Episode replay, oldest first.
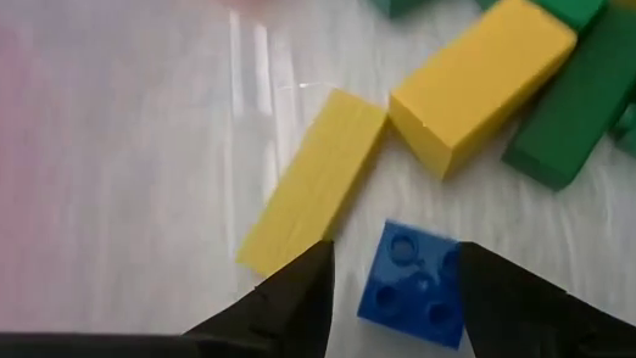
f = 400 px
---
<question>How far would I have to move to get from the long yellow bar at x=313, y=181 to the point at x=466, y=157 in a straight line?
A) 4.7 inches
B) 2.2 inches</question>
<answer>B)</answer>
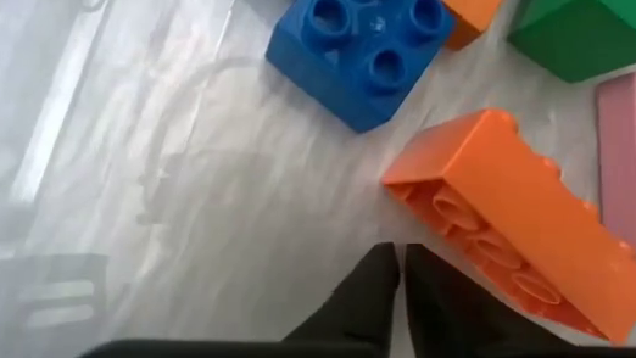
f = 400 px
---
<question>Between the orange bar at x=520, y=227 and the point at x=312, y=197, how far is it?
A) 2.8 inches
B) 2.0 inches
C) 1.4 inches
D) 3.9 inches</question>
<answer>B)</answer>
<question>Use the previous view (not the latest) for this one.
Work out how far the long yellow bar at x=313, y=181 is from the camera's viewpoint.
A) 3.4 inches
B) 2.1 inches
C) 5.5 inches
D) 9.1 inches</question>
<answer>C)</answer>
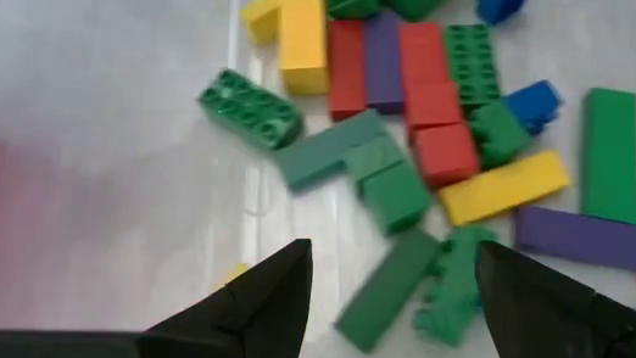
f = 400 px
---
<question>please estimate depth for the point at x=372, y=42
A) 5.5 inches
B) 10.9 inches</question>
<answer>B)</answer>
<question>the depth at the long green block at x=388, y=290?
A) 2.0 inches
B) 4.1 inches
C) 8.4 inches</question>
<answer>C)</answer>
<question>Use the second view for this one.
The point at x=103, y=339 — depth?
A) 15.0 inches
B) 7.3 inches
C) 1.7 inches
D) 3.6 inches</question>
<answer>D)</answer>
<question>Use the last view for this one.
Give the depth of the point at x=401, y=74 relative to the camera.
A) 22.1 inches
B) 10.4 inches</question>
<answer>B)</answer>
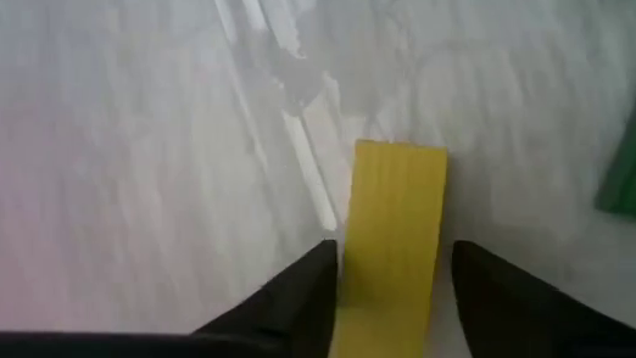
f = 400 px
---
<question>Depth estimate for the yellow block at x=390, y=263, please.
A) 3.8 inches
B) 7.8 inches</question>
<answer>A)</answer>
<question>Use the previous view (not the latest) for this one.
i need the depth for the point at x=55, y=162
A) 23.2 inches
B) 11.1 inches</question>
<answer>B)</answer>
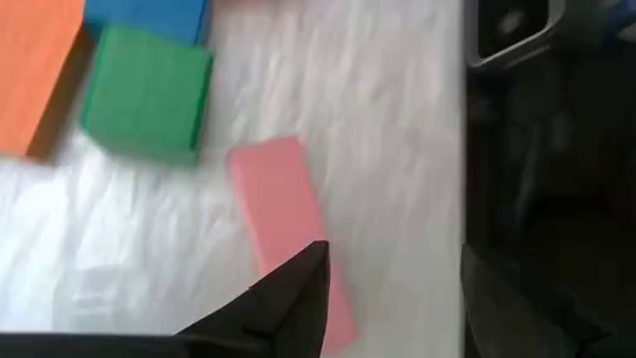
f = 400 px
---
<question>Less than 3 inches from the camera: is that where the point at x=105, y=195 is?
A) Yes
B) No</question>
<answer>B)</answer>
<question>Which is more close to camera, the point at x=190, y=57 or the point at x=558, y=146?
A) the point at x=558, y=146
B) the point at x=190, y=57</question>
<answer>B)</answer>
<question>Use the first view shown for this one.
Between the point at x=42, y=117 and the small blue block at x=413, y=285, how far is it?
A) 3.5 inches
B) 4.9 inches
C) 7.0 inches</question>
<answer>C)</answer>
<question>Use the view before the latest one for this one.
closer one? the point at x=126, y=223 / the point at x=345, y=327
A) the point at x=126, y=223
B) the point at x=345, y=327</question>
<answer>B)</answer>
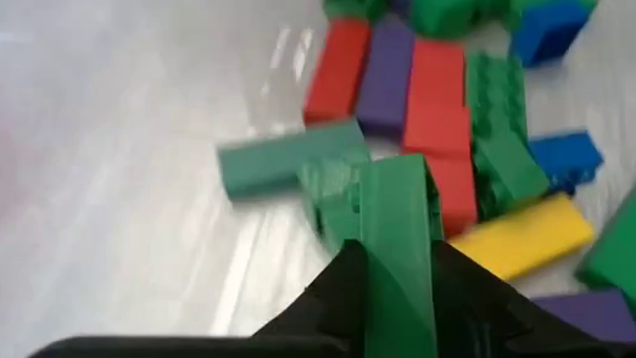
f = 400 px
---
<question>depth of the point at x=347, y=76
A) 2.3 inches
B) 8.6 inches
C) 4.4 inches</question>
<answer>B)</answer>
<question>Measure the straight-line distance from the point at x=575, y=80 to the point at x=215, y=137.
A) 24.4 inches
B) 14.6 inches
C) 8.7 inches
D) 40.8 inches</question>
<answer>C)</answer>
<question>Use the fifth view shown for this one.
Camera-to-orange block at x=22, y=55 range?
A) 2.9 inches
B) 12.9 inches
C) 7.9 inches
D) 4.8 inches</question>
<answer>D)</answer>
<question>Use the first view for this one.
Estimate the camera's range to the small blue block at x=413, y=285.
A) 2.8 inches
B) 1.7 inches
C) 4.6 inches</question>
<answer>C)</answer>
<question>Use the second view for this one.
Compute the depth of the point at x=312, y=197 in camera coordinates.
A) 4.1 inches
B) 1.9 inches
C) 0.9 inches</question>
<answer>A)</answer>
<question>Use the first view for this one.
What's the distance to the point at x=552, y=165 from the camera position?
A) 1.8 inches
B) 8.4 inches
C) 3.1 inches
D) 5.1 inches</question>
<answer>D)</answer>
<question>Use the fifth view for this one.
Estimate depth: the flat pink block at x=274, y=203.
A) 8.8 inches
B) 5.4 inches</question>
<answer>B)</answer>
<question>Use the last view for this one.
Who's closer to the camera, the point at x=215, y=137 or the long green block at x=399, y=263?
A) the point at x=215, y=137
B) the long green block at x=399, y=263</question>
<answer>B)</answer>
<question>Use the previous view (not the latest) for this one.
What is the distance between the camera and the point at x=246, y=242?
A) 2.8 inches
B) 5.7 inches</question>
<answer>B)</answer>
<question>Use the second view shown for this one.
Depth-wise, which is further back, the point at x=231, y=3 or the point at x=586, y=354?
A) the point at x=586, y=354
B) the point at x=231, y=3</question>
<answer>B)</answer>
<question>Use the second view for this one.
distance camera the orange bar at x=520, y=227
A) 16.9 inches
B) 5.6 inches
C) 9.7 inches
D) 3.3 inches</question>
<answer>D)</answer>
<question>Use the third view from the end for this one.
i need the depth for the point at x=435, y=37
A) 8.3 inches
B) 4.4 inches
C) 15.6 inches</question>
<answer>B)</answer>
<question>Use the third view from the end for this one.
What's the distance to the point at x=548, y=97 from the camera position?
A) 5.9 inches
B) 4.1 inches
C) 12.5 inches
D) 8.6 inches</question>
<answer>B)</answer>
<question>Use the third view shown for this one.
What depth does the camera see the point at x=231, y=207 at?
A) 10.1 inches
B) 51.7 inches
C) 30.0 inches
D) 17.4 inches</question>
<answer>A)</answer>
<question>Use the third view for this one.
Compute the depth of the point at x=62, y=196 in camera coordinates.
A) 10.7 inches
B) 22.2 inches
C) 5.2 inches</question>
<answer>A)</answer>
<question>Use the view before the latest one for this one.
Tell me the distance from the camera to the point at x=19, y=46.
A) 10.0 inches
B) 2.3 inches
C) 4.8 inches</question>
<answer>C)</answer>
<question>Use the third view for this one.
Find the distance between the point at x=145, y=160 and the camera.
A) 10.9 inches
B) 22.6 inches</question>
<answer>A)</answer>
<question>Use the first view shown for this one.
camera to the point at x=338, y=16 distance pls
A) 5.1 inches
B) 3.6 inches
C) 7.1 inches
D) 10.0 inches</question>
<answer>C)</answer>
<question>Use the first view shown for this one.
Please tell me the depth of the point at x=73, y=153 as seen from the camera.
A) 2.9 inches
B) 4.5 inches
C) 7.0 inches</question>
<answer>C)</answer>
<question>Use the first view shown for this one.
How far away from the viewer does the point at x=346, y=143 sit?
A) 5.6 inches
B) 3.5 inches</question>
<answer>A)</answer>
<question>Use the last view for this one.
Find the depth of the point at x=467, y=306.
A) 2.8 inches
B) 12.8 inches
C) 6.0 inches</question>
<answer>A)</answer>
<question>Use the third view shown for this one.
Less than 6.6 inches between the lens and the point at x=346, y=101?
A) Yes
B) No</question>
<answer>B)</answer>
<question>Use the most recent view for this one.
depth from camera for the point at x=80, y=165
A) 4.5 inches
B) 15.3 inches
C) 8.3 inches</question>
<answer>C)</answer>
